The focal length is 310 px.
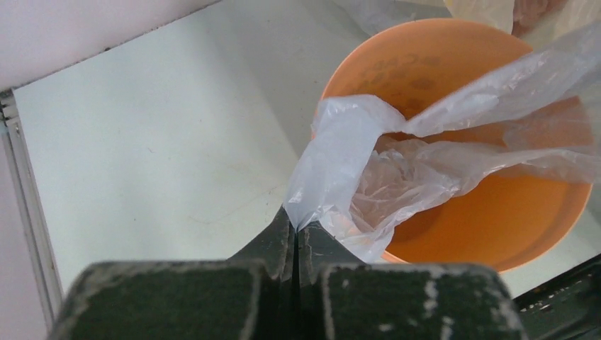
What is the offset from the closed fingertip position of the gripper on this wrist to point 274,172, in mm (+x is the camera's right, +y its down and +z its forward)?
(-45, -16, 365)

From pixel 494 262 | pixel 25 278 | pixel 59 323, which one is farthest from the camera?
pixel 25 278

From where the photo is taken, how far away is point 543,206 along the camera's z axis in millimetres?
265

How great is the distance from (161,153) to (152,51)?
21.2 cm

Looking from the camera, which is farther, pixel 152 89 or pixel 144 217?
pixel 152 89

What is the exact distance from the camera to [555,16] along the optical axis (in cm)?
45.0

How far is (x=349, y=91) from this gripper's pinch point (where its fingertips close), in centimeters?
23.3

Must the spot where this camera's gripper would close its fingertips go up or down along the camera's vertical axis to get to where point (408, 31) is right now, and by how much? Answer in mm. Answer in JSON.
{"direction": "up", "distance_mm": 154}

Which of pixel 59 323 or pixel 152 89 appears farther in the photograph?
pixel 152 89

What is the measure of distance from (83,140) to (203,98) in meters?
0.230

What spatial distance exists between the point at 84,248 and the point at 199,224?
0.644ft

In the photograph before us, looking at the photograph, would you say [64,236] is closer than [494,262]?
No

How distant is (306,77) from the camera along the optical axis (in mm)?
553

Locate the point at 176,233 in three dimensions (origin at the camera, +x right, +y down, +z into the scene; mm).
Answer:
(-206, 102, 499)

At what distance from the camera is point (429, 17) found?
463mm

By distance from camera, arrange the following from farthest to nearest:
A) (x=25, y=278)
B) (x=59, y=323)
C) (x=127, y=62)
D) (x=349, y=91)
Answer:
(x=127, y=62) > (x=25, y=278) > (x=349, y=91) > (x=59, y=323)

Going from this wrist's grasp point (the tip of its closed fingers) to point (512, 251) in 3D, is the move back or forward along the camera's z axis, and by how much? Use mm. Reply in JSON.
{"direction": "forward", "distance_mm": 105}

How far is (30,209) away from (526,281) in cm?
81.6

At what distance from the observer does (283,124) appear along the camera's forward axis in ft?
1.753

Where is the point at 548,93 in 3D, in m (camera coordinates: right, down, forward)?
(0.187, -0.059, 0.229)

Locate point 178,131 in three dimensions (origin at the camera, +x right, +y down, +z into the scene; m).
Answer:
(-0.221, -0.071, 0.542)

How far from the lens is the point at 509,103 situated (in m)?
0.235

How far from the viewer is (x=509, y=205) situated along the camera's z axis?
29.1cm

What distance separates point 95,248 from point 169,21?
443 millimetres

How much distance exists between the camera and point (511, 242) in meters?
0.263

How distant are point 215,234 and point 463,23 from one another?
43.5cm

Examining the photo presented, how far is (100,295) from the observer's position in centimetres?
3.2
